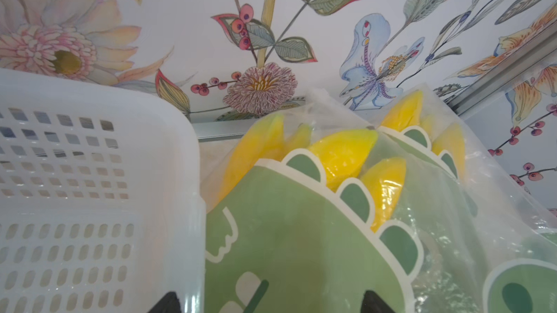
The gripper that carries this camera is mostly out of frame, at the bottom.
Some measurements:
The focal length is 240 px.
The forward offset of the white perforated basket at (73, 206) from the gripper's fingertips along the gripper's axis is 9.5 centimeters.
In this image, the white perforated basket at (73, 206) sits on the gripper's left.
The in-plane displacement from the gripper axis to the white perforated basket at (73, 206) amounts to 15.9 centimeters to the left and 2.0 centimeters down.
